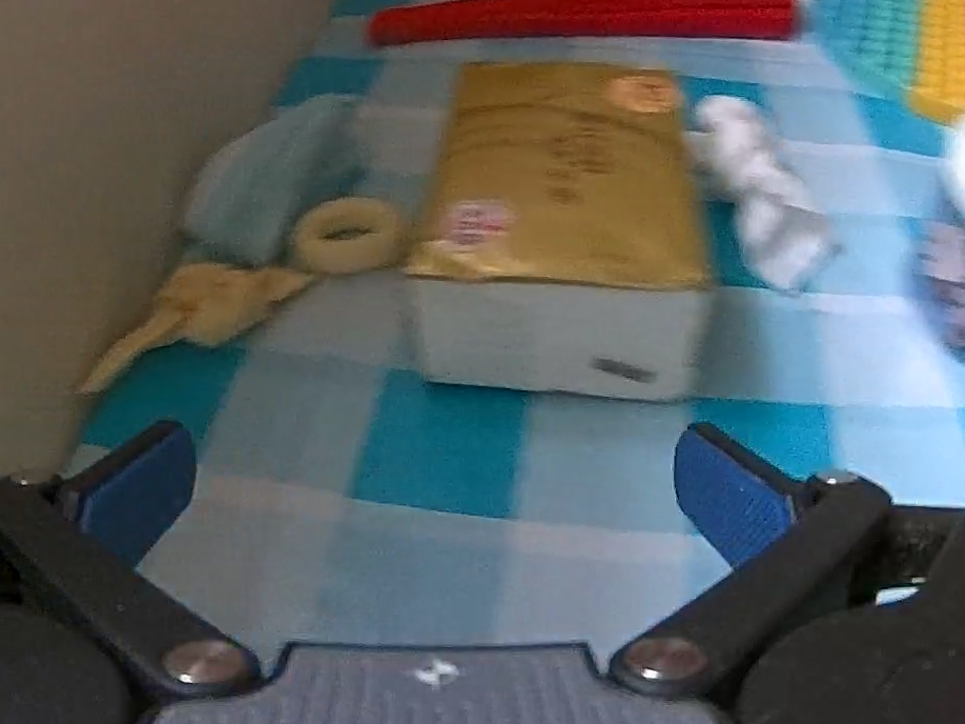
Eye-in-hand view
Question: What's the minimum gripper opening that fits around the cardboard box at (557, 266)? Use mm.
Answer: 94 millimetres

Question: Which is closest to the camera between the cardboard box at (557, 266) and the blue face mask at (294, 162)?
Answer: the cardboard box

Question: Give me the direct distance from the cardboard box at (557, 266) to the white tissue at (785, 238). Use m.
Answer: 0.138 metres

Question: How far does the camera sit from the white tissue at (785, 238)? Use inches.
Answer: 12.5 inches

